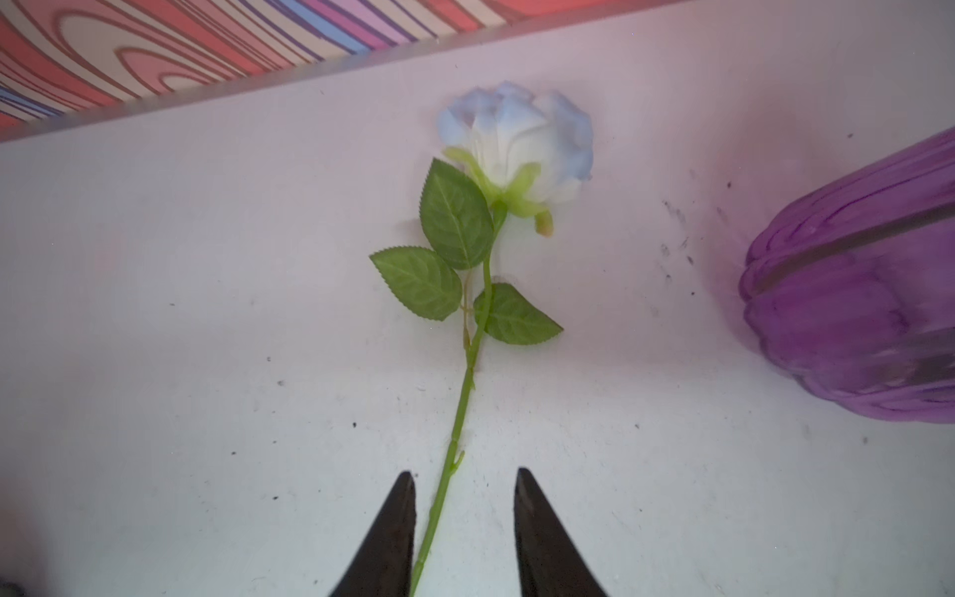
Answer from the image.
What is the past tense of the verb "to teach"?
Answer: Taught.
Say how far the tool tip is from the loose pale blue rose at [480, 320]. Measure in mm. Digits only.
Answer: 105
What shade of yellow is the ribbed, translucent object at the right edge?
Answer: It is purple, not yellow.
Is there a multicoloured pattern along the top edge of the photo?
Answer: Yes, there is.
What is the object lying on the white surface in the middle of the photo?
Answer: It is a pale blue and white rose with a long green stem.
